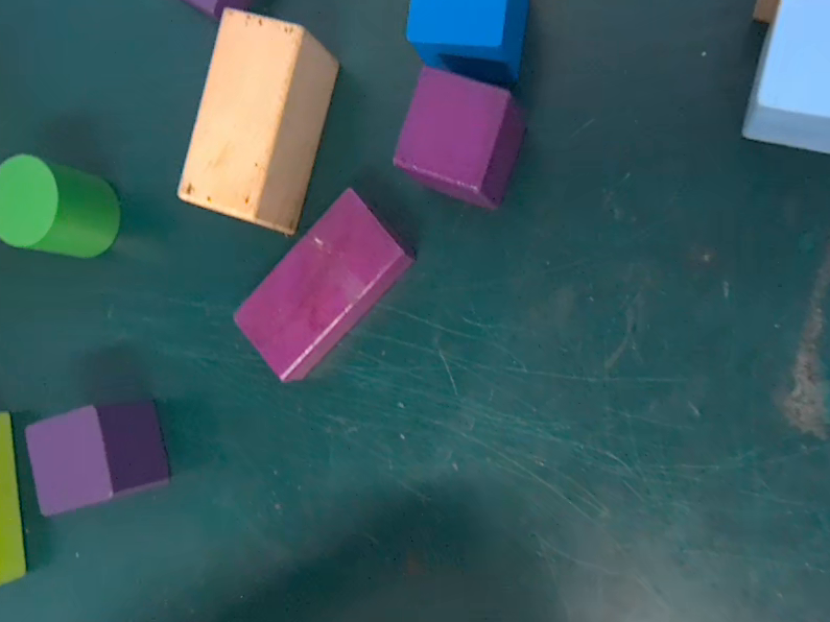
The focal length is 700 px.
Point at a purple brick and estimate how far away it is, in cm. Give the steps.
Location: (347, 262)
Edges: (260, 352), (381, 225)
Span in the image = sqrt((381 - 260)^2 + (352 - 225)^2) = 175 px
True span ≈ 5.7 cm
Distance = focal length * true span / span in the image = 700 * 5.7 / 175 = 22.8 cm
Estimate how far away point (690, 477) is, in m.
0.218
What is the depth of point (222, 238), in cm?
25.4
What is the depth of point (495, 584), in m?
0.231
